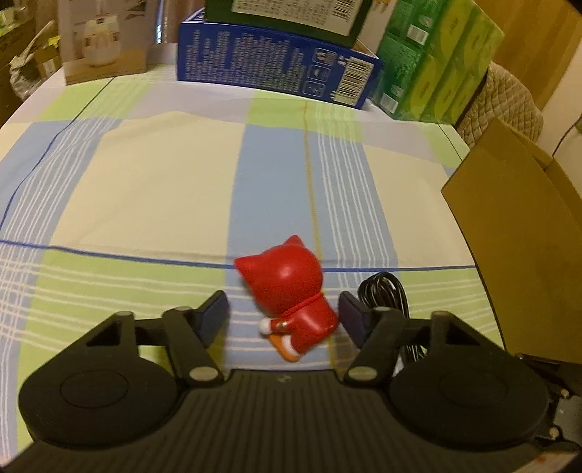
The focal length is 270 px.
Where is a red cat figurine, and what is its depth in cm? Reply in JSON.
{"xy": [283, 278], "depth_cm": 13.9}
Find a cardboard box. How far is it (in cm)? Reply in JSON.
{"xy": [516, 207], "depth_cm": 19.4}
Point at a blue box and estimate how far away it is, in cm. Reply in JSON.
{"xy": [217, 53], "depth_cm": 28.7}
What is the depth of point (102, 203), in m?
0.184
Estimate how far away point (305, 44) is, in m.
0.288
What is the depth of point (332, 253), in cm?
21.3
